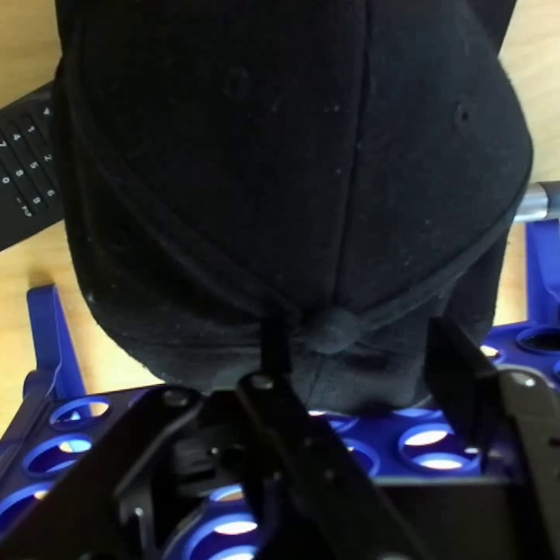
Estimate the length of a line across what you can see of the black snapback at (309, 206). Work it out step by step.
Physical span: about 15.3 cm
Opposite edges: (64, 206), (516, 206)
Span in pixels = 516 - 64 = 452 px
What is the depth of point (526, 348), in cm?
24.6
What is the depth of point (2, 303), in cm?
30.9
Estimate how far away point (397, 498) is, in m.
0.092
